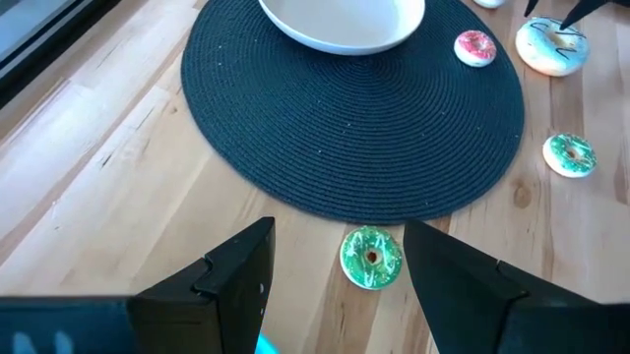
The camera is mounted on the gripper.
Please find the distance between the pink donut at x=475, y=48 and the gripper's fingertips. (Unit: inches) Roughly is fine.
about 14 in
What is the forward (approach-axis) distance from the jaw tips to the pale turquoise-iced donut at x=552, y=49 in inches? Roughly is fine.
about 12 in
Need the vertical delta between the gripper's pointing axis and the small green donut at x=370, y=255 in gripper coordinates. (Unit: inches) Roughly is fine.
down 3 in
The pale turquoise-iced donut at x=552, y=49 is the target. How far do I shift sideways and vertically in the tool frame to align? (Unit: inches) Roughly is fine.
right 11 in, up 3 in
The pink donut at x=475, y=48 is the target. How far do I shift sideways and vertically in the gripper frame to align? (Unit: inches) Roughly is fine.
right 7 in, up 3 in
